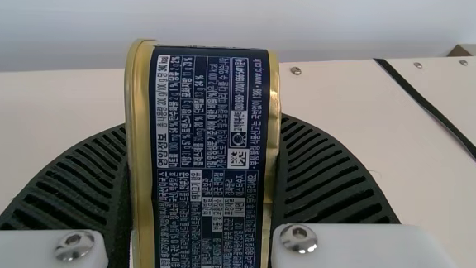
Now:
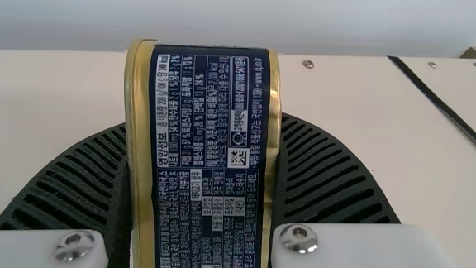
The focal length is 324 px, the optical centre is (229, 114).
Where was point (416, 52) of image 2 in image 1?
[402, 53]
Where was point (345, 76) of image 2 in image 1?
[332, 81]
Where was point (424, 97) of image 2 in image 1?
[410, 98]
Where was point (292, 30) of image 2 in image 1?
[281, 37]
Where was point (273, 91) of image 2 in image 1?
moved
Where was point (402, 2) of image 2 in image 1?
[387, 5]
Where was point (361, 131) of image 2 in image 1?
[348, 134]
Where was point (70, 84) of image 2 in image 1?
[68, 102]
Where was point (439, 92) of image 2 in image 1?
[424, 92]
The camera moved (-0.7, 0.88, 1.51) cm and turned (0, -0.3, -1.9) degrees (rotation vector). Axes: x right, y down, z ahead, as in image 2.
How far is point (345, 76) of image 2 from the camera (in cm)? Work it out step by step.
In image 1: (332, 81)
Lens distortion: small
Corrected for the turn = (332, 81) rotated by (0, 0.3, 1.9) degrees = (335, 84)
Disparity in x = 335 − 345 = -10 px
Pixels from centre = 335 − 229 = 106 px
Depth = (focal length × move right − pixels from centre × move ahead) / disparity = (324 × (-0.7) − 106 × 1.51) / (-10) = (-226.8 − 160.06) / (-10) = -386.86 / (-10) = 38.7 cm
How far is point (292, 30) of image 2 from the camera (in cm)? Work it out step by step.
In image 1: (281, 37)
Lens distortion: small
Corrected for the turn = (281, 37) rotated by (0, 0.3, 1.9) degrees = (285, 39)
Disparity in y = 39 − 30 = 9 px, too small to triangulate
Depth ≈ 43.7 cm
